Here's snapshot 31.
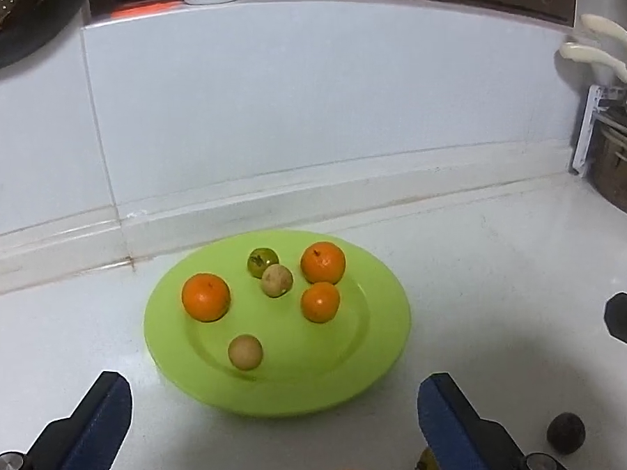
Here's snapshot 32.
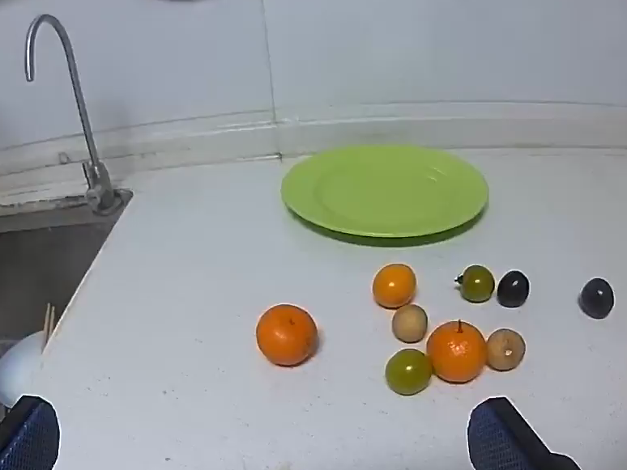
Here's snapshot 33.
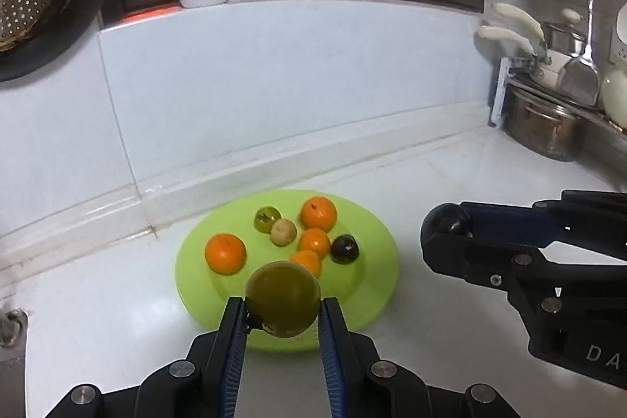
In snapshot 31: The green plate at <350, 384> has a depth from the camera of 28.7 cm.
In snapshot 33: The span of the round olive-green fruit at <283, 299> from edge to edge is 2.5 cm.
